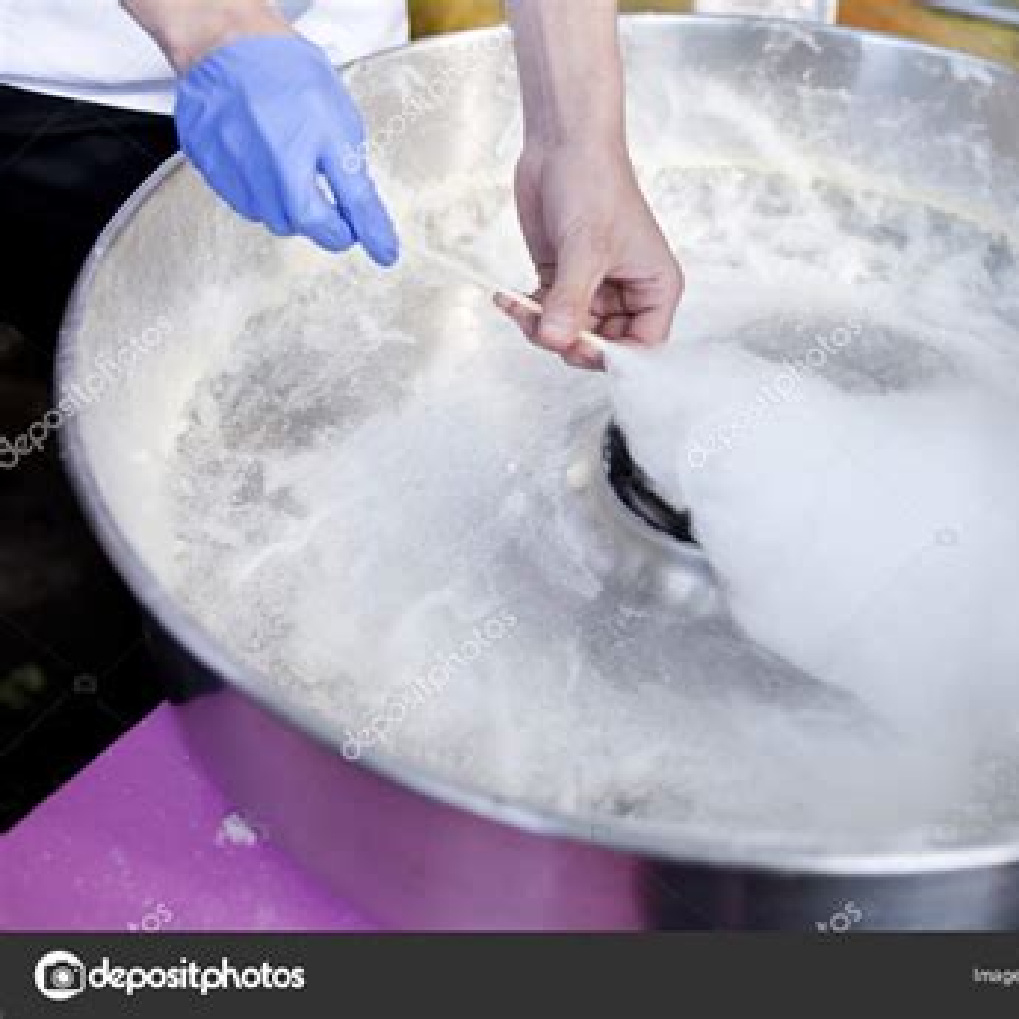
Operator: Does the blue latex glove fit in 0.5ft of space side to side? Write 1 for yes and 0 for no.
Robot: 1
